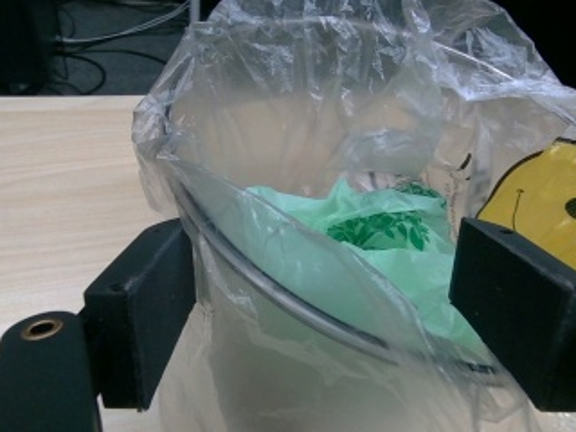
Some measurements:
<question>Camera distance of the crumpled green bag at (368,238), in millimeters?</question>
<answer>It's about 172 mm away.</answer>
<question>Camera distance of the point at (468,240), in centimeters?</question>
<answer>That's 9.4 cm.</answer>
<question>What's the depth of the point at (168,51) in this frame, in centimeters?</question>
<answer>176.0 cm, roughly.</answer>
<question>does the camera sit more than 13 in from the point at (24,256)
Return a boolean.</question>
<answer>false</answer>
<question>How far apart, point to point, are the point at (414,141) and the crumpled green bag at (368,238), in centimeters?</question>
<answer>About 5.6 cm.</answer>
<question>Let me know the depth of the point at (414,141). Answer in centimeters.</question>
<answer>Around 18.9 cm.</answer>
